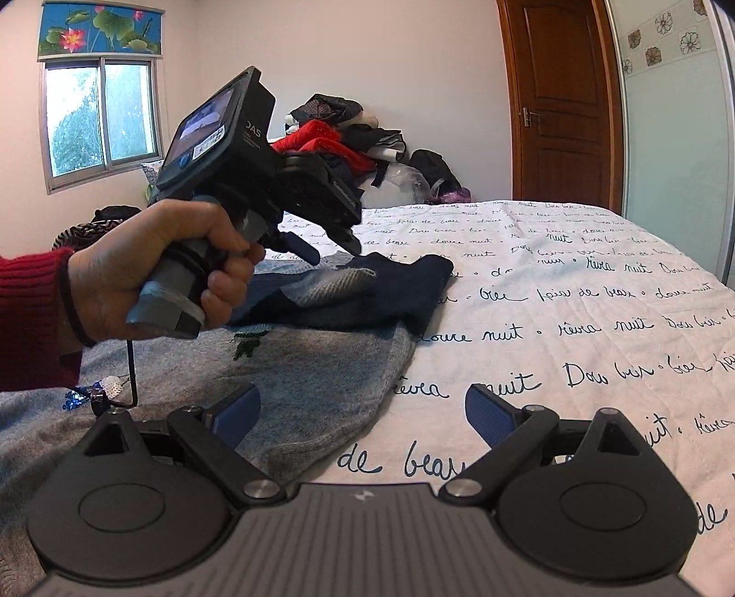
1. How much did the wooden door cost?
Can't tell from the photo.
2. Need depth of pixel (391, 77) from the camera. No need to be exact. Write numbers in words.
two hundred twelve centimetres
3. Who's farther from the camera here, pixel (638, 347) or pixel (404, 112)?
pixel (404, 112)
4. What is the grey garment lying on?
The bed.
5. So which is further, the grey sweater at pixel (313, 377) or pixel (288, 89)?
pixel (288, 89)
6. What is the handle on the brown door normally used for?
It is used to open and close the door.
